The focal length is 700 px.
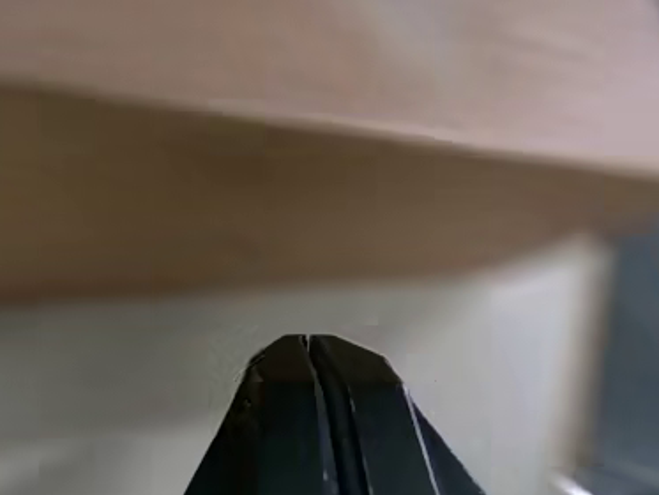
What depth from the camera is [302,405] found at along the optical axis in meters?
0.071

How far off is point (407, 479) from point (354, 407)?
0.010 m

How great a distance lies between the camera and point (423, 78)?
0.084 meters

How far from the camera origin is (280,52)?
71 millimetres

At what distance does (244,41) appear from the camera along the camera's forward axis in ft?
0.225

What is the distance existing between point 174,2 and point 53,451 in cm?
6.4

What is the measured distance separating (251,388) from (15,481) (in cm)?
4.2

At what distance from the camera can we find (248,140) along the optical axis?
0.070 meters

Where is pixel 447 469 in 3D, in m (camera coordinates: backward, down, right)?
(-0.066, 0.021, 0.011)

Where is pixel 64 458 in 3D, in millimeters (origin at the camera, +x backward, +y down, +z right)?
(-94, 30, -38)

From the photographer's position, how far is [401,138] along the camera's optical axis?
0.079 m

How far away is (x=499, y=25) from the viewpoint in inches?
3.90

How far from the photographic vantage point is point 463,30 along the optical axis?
9.3cm

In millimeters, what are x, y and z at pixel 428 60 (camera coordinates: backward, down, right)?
(-86, -22, 12)

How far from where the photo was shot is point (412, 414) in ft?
0.233
